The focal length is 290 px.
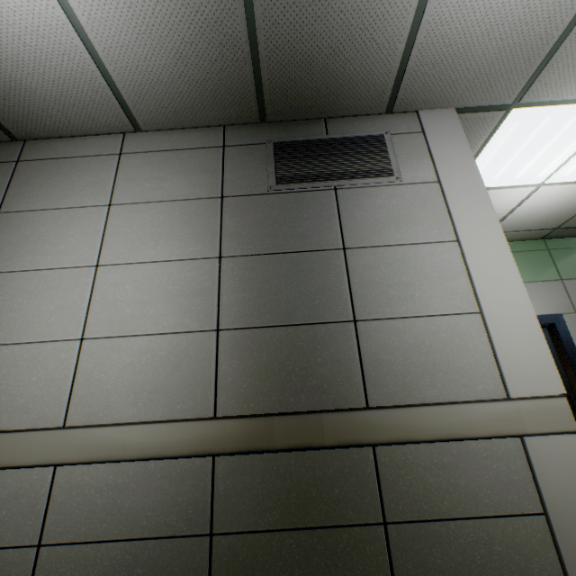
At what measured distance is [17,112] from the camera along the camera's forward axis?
2111 millimetres

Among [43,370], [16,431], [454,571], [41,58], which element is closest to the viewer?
[454,571]

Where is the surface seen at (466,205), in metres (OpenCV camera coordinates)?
(1.21, -0.56, 1.95)

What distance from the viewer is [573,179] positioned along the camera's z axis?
318 cm

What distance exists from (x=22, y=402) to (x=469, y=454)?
7.85 ft

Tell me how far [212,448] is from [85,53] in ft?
8.07

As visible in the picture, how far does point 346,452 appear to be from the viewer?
1458 millimetres

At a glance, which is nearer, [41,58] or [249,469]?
[249,469]

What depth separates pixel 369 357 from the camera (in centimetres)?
162

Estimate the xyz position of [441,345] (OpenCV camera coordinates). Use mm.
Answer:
(873, 325, 1638)

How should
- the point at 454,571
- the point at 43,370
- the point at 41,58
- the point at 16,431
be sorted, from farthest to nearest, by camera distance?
the point at 41,58 > the point at 43,370 > the point at 16,431 > the point at 454,571

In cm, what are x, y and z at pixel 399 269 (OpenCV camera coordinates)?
(70, -12, 182)

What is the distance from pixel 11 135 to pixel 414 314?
3.31m

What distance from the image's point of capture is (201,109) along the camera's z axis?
7.14 feet

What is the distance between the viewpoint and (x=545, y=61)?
6.62ft

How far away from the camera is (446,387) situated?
1555mm

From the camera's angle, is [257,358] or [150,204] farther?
[150,204]

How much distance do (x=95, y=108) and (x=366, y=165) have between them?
6.69 ft

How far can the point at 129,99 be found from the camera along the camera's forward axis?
2.08 m

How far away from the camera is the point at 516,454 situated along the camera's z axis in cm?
143

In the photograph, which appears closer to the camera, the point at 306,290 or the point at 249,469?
the point at 249,469

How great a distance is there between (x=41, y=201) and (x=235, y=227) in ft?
4.82

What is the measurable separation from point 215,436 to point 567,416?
177 cm
